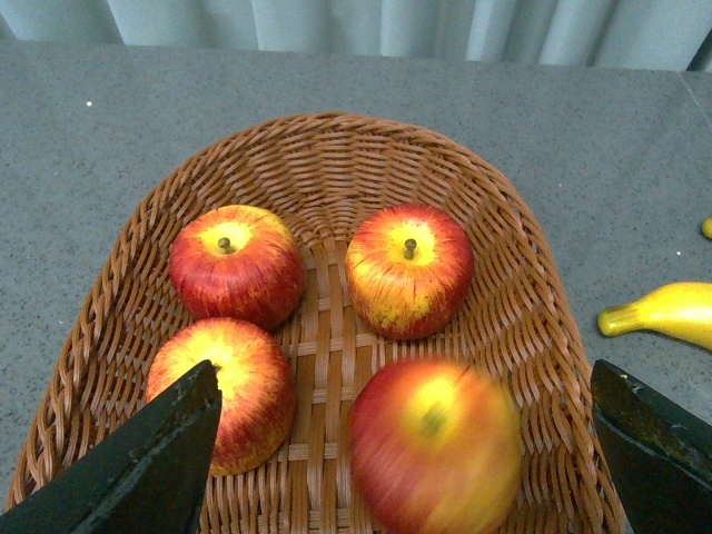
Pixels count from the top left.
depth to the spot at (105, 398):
8.2 inches
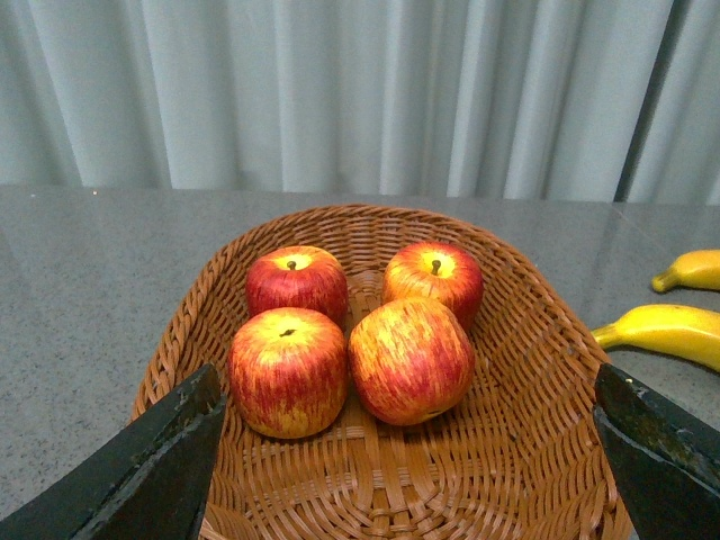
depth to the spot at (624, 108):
22.9 inches
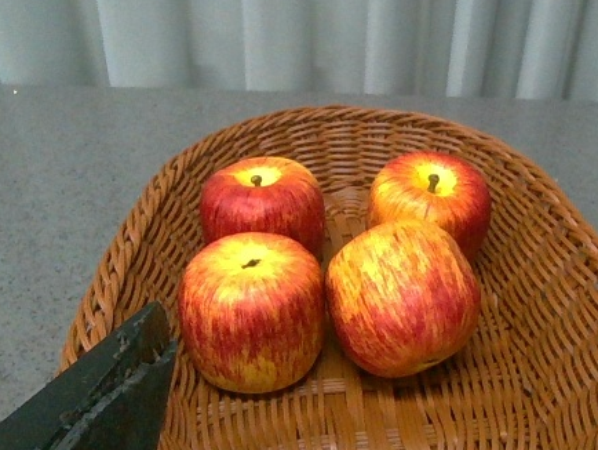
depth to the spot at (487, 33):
23.6 inches
